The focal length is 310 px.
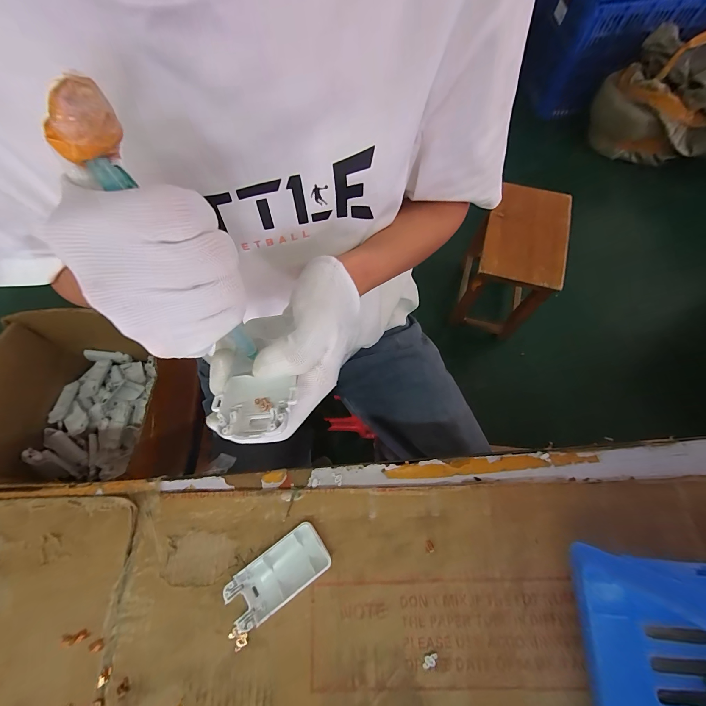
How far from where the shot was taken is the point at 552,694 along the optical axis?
0.839 ft

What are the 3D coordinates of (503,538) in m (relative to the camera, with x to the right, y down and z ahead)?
(0.146, 0.180, 0.303)

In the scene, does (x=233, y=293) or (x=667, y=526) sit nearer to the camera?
(x=233, y=293)

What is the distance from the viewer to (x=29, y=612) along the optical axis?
29.1 cm

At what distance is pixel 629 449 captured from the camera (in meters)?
0.325

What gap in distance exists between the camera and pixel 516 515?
308 millimetres

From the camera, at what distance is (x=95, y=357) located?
2.369 feet

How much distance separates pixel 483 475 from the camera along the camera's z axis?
1.085 feet

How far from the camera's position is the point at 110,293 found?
0.450 feet

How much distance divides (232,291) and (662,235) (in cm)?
171.7

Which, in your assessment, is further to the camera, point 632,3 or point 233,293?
point 632,3

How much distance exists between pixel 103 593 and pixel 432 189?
19.54 inches

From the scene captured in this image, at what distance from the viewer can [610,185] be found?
1329 mm

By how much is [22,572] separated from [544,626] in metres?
0.490

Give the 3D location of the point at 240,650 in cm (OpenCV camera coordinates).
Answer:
(-10.0, 26.3, 27.7)

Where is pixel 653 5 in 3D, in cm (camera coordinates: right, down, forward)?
(99.3, -115.0, 103.4)

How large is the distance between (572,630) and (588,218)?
5.400 ft

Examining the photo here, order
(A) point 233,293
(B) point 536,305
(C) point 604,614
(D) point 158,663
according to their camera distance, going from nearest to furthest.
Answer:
(A) point 233,293
(C) point 604,614
(D) point 158,663
(B) point 536,305

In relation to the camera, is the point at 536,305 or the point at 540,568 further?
the point at 536,305

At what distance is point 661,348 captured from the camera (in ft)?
4.019

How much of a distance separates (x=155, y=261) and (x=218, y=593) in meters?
0.312

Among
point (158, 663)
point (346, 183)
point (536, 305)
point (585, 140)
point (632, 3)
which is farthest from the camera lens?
point (585, 140)

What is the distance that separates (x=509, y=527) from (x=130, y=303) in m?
0.359
